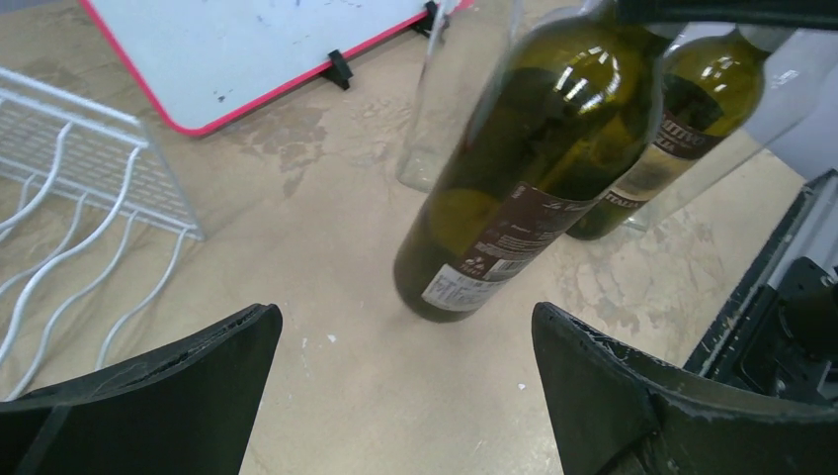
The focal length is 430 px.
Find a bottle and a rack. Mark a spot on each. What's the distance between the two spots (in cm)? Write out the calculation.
Bottle: pixel (559, 131), depth ≈ 15.8 cm
Rack: pixel (79, 152), depth ≈ 28.3 cm
Offset in the image plane ≈ 28.4 cm
Depth offset = 28.3 − 15.8 = 12.5 cm
Straight-line distance = √(offset in the image plane² + depth offset²) = √(28.4² + 12.5²) = 31.0 cm
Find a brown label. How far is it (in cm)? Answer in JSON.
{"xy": [537, 217], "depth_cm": 19.2}
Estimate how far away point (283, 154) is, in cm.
41.7
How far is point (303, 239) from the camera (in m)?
0.381
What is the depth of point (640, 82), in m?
0.150
